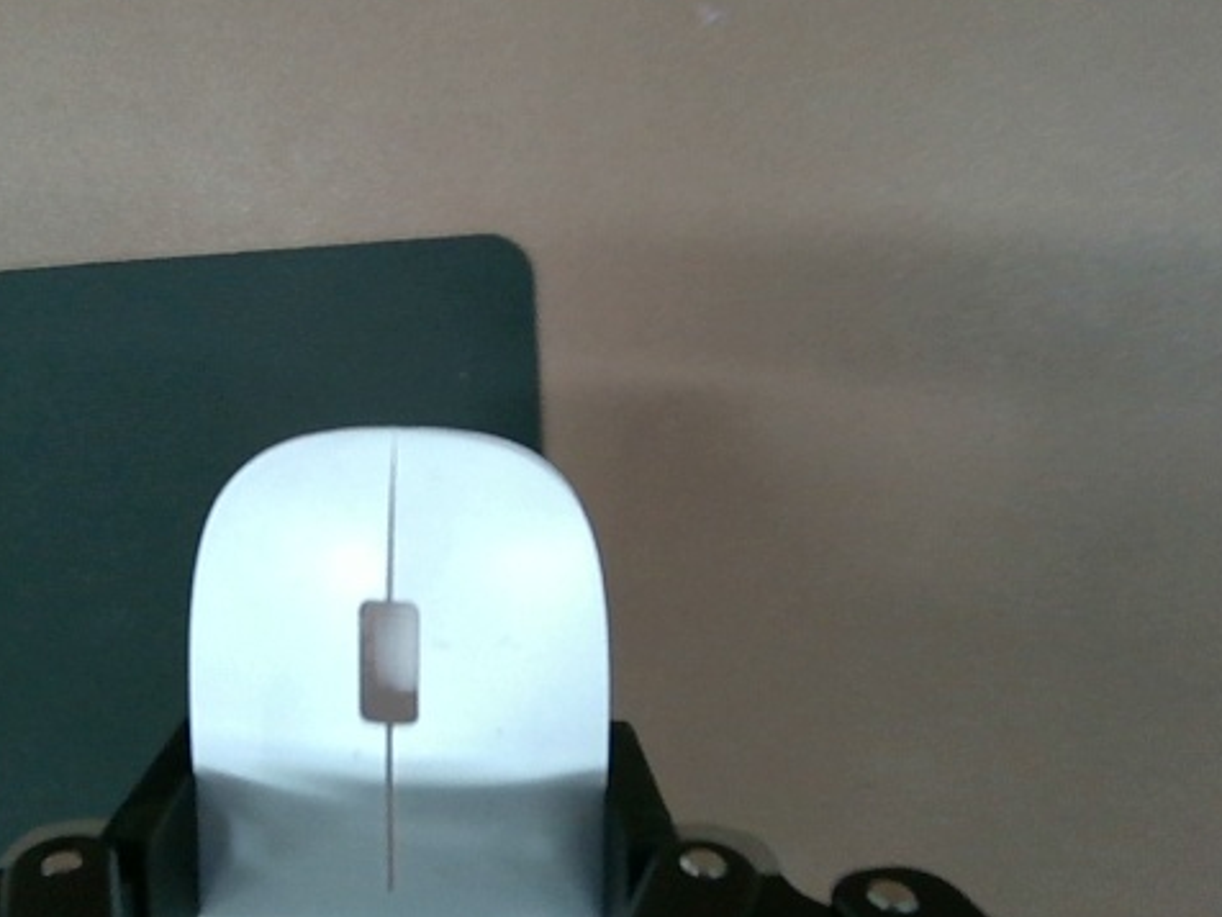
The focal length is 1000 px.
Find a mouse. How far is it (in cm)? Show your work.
Location: (399, 625)
Edges: (191, 728), (607, 728)
Size in the image = 607 - 191 = 416 px
True size ~ 5.6 cm
Distance from the camera = focal length * true size / size in the image = 1000 * 5.6 / 416 = 13.5 cm
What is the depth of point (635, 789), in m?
0.135
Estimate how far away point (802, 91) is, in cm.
22.1
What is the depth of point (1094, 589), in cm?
23.6
